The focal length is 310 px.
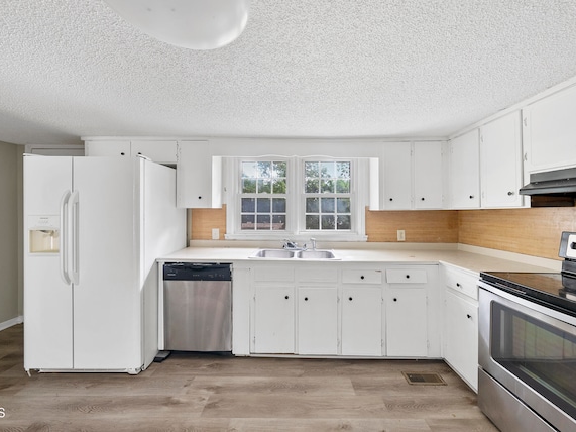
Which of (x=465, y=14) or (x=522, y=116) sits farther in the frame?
(x=522, y=116)

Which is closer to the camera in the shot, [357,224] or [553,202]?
[553,202]

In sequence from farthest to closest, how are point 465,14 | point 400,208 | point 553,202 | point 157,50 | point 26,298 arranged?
point 400,208 > point 26,298 > point 553,202 > point 157,50 > point 465,14

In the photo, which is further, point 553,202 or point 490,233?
point 490,233

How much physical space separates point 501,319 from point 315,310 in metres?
1.45

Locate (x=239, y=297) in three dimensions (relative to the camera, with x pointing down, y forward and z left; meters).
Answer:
(0.75, 2.89, 0.45)

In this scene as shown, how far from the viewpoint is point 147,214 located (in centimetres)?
274

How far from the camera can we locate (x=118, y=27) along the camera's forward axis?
1.39 metres

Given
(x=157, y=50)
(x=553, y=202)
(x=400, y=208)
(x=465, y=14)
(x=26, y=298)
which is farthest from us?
(x=400, y=208)

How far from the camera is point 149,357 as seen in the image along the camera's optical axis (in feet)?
9.06

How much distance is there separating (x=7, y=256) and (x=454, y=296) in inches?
189

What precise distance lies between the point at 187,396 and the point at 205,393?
13 cm

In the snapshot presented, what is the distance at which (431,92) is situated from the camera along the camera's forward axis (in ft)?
6.76

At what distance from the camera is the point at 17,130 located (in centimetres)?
314

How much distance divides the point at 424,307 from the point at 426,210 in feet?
3.73

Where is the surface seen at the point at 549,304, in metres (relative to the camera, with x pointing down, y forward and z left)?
(0.45, 1.54, -1.32)

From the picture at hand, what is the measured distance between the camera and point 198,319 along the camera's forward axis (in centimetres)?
289

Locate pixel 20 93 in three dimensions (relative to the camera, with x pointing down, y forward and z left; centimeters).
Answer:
(-84, 217, 183)

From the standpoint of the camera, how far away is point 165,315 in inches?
115

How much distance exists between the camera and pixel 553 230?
227 centimetres

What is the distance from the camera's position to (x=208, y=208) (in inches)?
138

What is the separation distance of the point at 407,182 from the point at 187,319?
257 centimetres

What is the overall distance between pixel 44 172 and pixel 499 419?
3.70 meters
